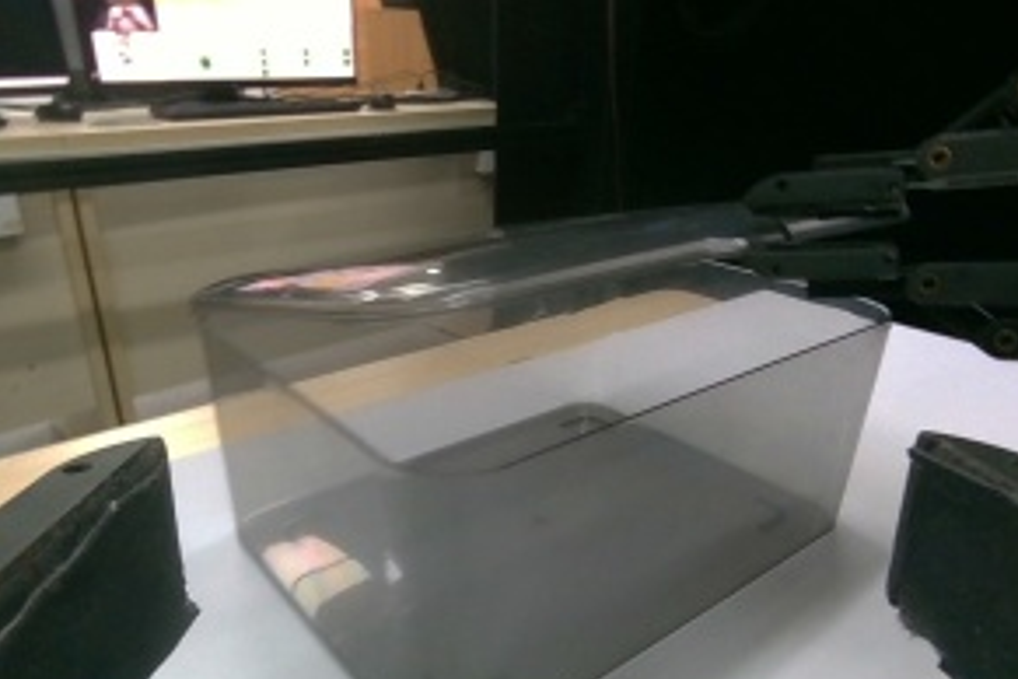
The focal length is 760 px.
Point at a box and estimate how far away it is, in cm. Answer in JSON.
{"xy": [589, 446], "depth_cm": 20.0}
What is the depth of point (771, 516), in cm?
28.5
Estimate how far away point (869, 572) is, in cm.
30.6
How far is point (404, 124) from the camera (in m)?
1.37
